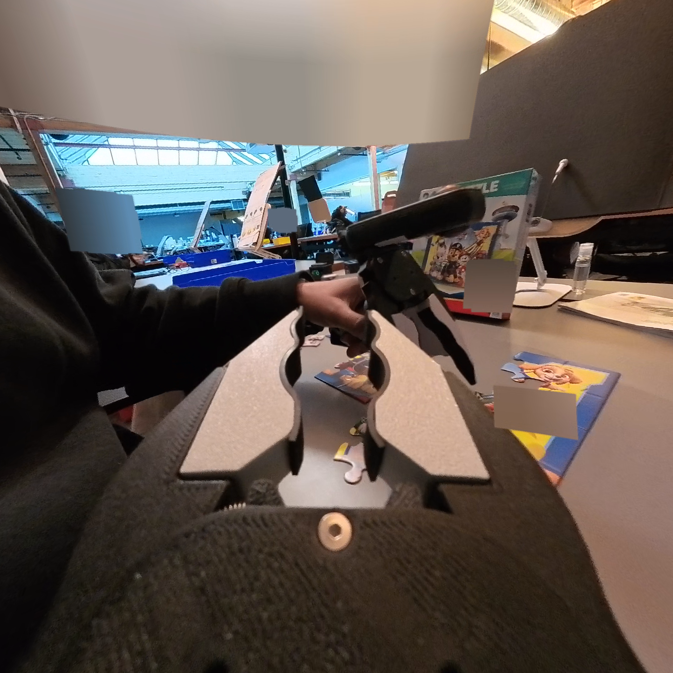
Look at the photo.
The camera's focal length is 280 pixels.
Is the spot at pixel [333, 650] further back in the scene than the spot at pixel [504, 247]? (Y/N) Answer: N
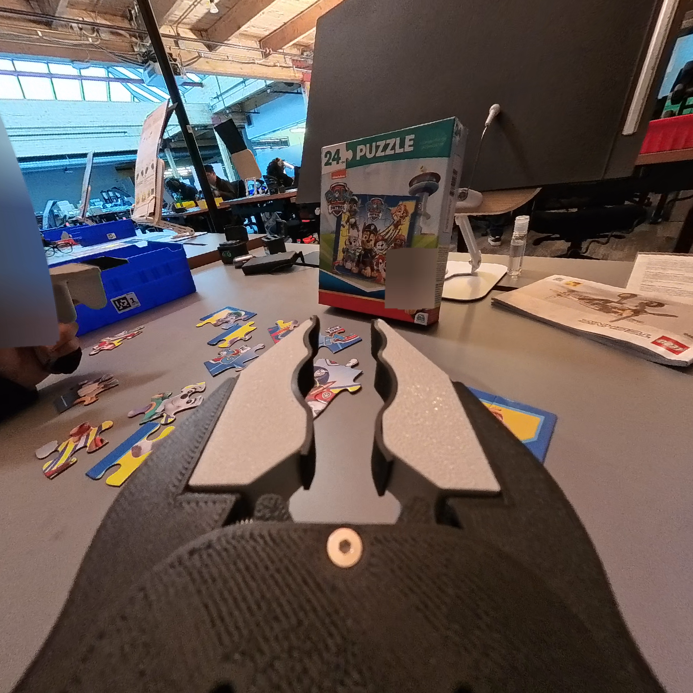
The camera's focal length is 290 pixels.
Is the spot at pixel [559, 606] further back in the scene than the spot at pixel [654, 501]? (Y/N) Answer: N
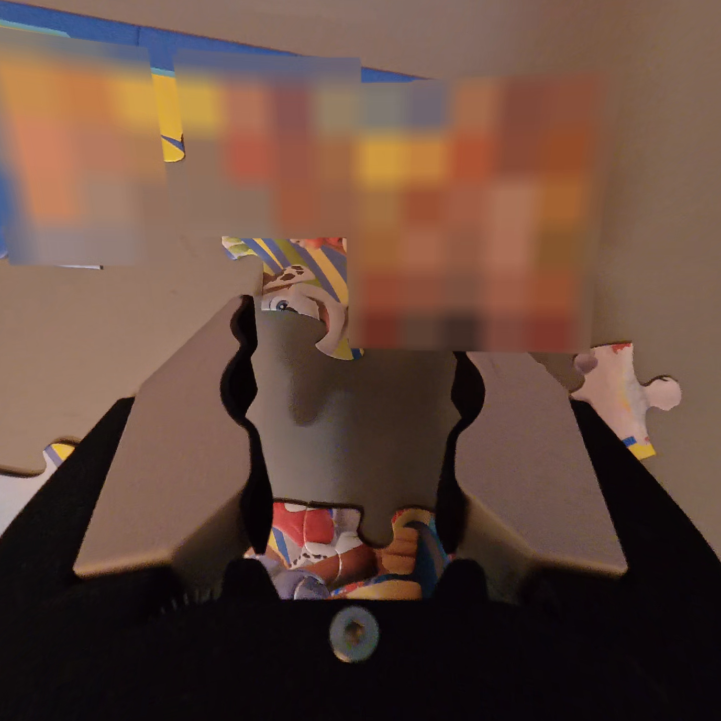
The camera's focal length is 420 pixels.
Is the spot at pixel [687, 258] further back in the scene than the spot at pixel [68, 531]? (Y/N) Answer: Y
